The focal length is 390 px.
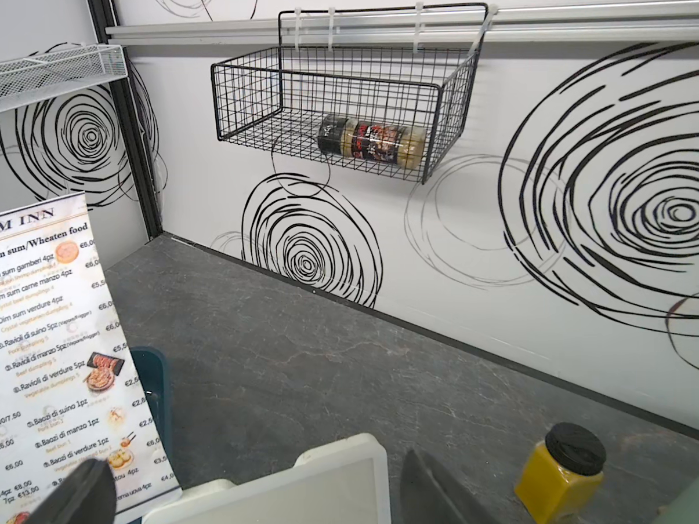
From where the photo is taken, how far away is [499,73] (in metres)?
0.51

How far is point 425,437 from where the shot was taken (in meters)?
0.53

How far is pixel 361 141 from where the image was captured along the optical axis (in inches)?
16.44

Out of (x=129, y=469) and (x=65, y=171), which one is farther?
(x=65, y=171)

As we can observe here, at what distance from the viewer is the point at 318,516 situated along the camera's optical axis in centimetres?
27.3

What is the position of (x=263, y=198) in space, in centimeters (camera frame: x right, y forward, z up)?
(-17.5, 75.7, 11.9)

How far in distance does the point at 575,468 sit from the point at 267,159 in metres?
0.58

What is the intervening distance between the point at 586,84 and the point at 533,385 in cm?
36.2

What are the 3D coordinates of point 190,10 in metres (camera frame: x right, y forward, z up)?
(-0.271, 0.612, 0.403)

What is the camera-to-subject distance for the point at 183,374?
55.9 centimetres

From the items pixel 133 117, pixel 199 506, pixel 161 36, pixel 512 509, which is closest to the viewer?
pixel 199 506

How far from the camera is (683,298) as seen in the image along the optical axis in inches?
21.75

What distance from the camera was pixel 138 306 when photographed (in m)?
0.67

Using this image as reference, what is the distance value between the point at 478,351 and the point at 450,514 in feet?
2.04

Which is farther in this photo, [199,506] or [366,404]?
[366,404]

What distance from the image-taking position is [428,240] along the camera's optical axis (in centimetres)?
65.3

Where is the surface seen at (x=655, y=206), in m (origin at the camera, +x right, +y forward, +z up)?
(0.324, 0.521, 0.059)

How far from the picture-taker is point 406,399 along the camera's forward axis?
57.5 cm

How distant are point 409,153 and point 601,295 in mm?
342

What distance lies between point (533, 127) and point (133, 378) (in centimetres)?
51.1

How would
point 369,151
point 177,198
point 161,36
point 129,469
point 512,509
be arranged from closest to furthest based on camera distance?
1. point 129,469
2. point 369,151
3. point 512,509
4. point 161,36
5. point 177,198

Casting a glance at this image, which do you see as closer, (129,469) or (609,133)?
(129,469)

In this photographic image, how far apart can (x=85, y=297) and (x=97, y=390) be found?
0.05 metres
